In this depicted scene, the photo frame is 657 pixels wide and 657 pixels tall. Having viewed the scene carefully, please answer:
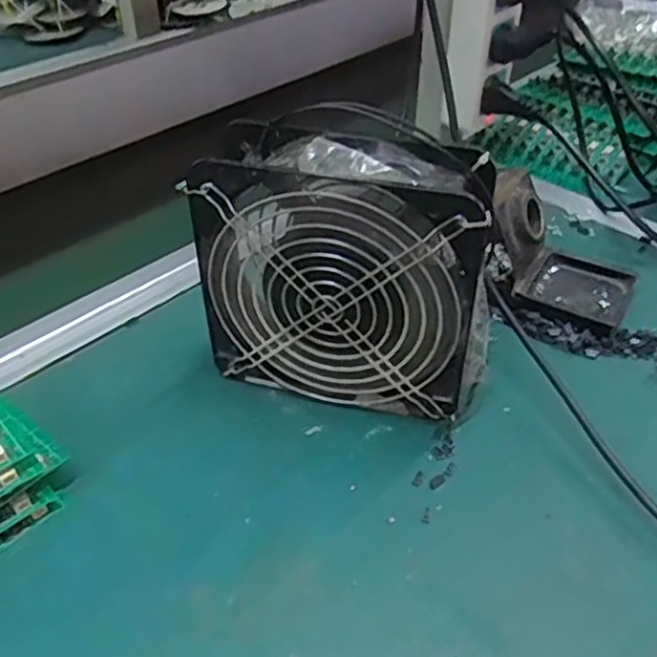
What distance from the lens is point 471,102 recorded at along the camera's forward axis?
0.592 metres

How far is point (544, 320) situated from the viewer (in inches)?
18.40

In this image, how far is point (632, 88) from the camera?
2.149 feet

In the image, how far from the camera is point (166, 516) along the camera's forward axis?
0.362 metres

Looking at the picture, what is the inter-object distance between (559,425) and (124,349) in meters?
0.277

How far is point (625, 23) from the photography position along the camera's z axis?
33.46 inches

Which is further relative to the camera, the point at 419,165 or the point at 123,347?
the point at 123,347

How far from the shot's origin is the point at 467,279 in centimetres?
34.7

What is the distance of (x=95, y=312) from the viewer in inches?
19.49

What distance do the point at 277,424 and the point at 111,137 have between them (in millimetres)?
420

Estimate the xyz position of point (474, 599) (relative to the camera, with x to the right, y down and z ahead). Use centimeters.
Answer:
(6.8, 12.7, 32.8)

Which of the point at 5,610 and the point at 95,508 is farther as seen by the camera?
the point at 95,508

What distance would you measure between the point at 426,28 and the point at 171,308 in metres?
0.325

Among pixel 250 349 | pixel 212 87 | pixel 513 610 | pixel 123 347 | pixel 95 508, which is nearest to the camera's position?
pixel 513 610

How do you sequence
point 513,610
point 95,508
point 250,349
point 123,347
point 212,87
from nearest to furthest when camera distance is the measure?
point 513,610
point 95,508
point 250,349
point 123,347
point 212,87

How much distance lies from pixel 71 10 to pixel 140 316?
647 mm

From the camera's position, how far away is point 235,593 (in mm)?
328

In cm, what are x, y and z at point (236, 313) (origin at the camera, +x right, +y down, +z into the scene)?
(-5.2, -0.8, 39.6)

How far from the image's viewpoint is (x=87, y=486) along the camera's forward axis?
0.374m

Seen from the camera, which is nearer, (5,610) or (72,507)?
(5,610)

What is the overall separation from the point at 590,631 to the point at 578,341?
0.639 ft

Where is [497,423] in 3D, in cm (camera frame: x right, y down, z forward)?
(9.8, 5.5, 40.7)

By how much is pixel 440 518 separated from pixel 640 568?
3.82 inches
